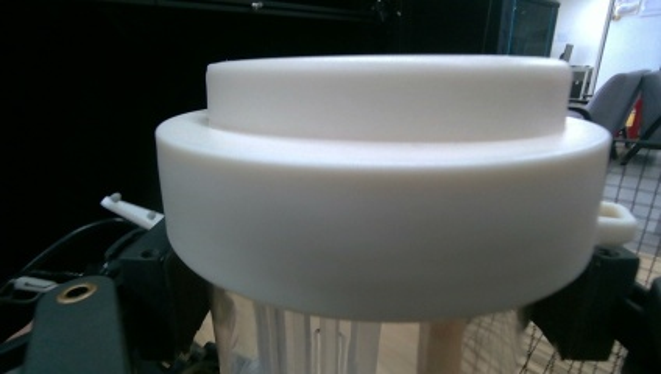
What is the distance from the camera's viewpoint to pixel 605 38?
12.338 feet

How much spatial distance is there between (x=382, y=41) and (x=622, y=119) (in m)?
2.63

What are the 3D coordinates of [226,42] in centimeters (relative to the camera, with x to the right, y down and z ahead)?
(-31.6, -44.2, 103.6)

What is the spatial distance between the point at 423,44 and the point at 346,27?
0.34 meters

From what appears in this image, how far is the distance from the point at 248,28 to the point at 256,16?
0.146 feet

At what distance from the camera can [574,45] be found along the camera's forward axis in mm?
3972

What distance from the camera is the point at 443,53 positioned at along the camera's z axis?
4.440ft

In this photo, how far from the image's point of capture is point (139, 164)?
39.89 inches

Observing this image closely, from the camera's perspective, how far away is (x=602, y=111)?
2.79 meters

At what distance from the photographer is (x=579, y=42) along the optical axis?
3.94m

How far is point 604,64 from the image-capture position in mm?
3812

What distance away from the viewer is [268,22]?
1088 mm

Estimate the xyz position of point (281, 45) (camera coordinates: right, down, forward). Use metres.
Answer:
(-0.164, -0.477, 1.146)

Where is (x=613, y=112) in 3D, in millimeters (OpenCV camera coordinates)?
(2356, -613, 2792)

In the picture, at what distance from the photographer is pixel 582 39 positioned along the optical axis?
3.91 meters

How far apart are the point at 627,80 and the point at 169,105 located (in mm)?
3417
